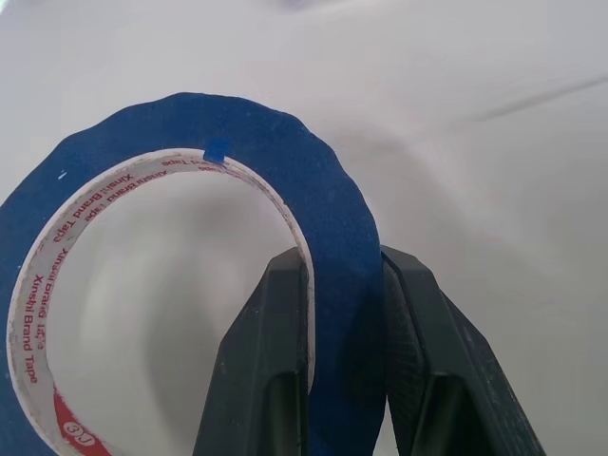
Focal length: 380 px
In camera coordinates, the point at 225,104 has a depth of 97 mm.
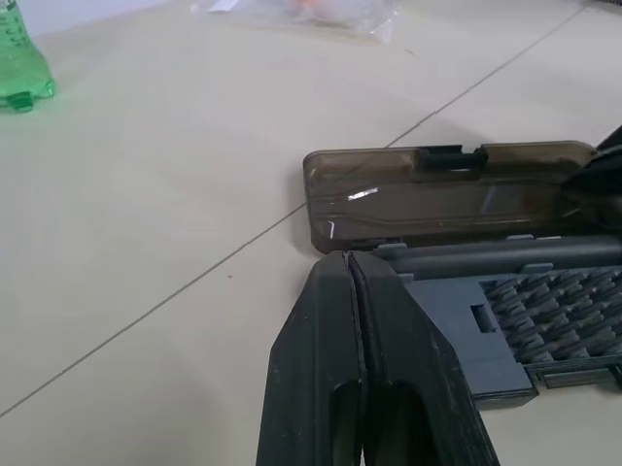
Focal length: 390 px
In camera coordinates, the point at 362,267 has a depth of 81 mm.
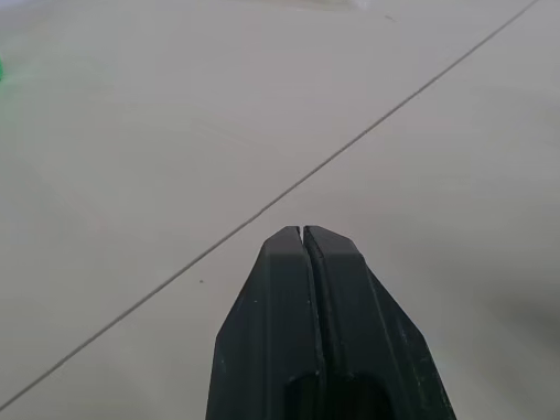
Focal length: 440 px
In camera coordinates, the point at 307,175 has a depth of 249 mm.
